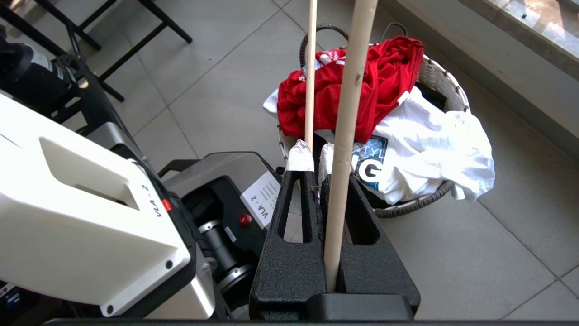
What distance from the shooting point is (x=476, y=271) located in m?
0.722

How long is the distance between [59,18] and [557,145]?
70.60 inches

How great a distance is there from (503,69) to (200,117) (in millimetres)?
965

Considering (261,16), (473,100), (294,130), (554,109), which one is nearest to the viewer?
(294,130)

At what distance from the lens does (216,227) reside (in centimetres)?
77.1

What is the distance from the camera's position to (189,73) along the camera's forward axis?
3.979 feet

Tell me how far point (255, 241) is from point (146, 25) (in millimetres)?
1230

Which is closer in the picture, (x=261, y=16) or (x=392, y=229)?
(x=392, y=229)

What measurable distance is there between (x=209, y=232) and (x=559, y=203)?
2.834 feet

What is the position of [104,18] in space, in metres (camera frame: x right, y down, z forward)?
(-0.948, -0.732, 1.485)

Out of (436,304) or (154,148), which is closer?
(436,304)

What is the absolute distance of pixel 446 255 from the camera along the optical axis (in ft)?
2.473

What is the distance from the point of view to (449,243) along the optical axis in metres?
0.759

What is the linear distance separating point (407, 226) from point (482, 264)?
0.192 metres

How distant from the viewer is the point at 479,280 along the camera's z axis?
28.15 inches

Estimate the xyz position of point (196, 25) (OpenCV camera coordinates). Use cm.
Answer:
(-40.7, -59.3, 127.2)

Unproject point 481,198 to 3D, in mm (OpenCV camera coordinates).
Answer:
(497, 94, 765)

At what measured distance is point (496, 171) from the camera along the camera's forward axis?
76.9cm

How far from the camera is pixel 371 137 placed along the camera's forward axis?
547 mm

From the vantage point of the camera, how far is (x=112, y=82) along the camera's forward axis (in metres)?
1.354

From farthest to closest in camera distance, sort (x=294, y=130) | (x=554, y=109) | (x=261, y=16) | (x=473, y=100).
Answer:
1. (x=261, y=16)
2. (x=473, y=100)
3. (x=554, y=109)
4. (x=294, y=130)

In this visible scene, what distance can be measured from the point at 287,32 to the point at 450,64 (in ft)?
1.879
